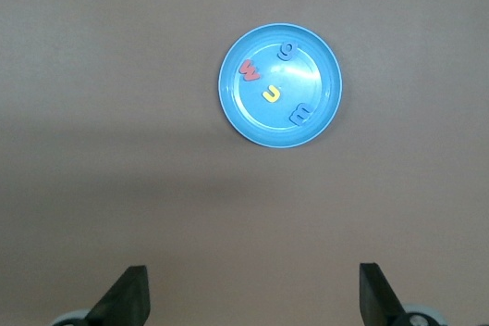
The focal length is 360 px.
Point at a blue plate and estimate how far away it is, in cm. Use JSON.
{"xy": [279, 76], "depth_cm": 58.7}
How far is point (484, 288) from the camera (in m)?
0.64
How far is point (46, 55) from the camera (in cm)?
58.3
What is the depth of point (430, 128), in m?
0.60
